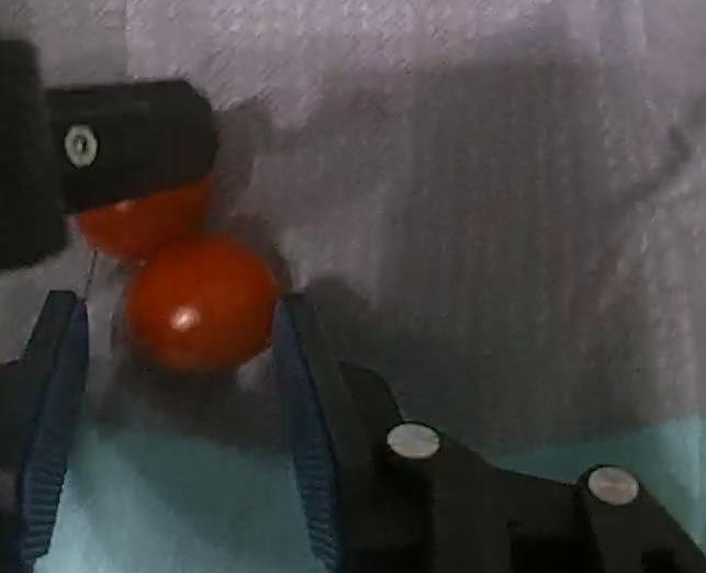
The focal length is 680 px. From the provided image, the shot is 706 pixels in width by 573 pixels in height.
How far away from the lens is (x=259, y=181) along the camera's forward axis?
0.14 meters

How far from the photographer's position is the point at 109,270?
14.1 cm

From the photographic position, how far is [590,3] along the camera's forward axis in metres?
0.14

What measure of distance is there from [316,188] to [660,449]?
3.46 inches

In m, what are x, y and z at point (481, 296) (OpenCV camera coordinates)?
(0.025, 0.003, 0.129)

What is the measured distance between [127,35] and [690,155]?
0.13 m

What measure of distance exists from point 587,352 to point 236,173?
81 mm

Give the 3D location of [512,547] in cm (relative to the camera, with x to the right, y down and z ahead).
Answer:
(2.1, 3.3, 7.8)

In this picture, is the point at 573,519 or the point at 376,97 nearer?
the point at 573,519

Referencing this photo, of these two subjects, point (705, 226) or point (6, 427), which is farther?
point (705, 226)

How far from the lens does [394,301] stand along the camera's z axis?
0.14 meters

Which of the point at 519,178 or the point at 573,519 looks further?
the point at 519,178

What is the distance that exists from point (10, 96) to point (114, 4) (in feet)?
0.35

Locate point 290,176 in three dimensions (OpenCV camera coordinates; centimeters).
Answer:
(-1.3, -2.4, 14.3)

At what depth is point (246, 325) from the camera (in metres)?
0.12

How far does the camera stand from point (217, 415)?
0.14 metres

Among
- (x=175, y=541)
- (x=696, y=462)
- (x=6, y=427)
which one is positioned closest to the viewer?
(x=6, y=427)

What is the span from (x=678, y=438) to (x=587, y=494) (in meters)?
0.04

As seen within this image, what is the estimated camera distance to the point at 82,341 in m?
0.11

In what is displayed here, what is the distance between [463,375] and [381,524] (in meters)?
0.05

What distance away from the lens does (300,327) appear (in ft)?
0.37

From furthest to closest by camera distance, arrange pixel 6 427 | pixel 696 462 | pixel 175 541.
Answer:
pixel 175 541 > pixel 696 462 > pixel 6 427

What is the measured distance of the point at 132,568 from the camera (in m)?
0.12
